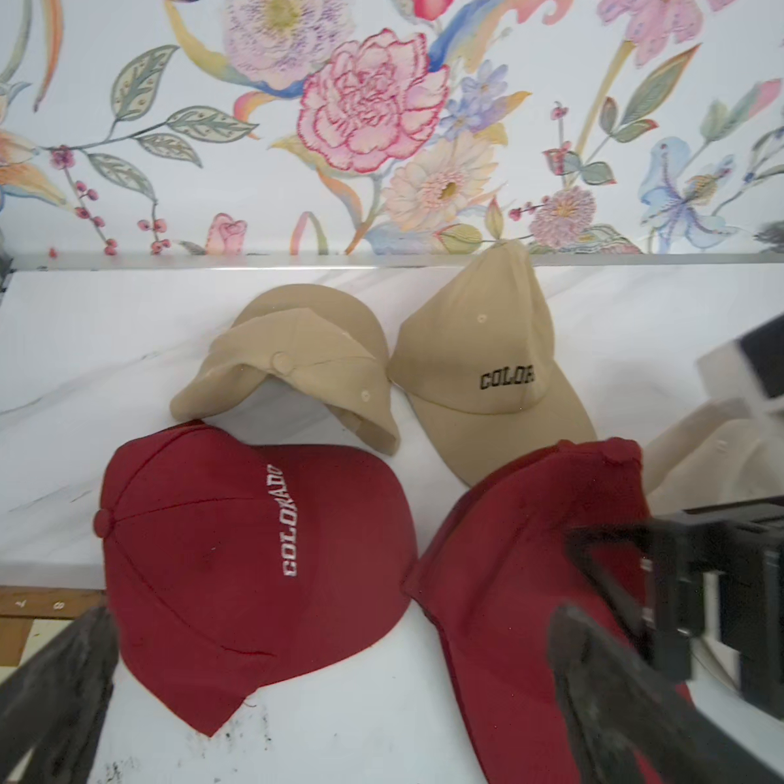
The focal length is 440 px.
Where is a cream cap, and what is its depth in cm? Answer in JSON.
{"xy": [692, 455], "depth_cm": 35.9}
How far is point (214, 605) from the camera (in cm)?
25.7
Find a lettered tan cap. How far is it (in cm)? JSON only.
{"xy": [487, 381], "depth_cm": 40.6}
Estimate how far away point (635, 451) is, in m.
0.26
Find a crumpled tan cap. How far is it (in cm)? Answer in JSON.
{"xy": [296, 359], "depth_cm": 32.2}
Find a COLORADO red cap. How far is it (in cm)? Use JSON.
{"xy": [230, 544], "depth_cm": 26.7}
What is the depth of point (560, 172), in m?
0.55
